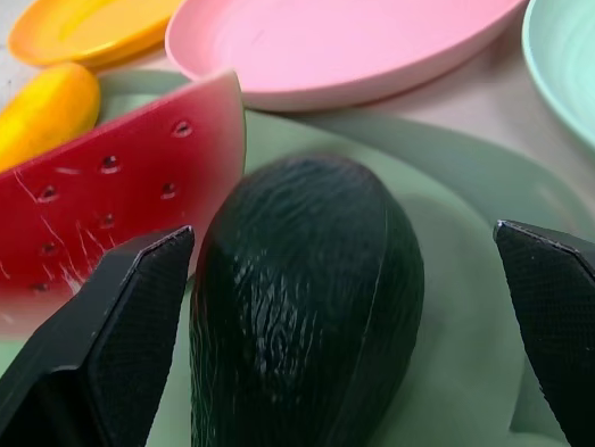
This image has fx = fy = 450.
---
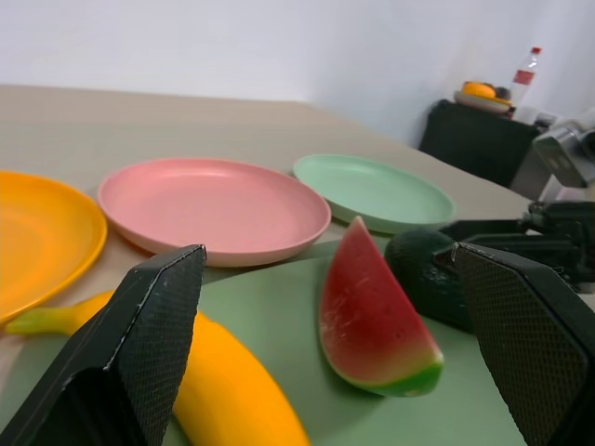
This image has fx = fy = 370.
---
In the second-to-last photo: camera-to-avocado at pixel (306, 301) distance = 91 mm
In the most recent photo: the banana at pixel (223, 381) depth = 142 mm
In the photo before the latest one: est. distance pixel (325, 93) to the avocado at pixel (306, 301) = 115 mm
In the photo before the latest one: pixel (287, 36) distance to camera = 240 mm
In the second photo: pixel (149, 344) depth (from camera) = 67 mm
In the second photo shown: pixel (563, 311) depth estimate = 63 mm
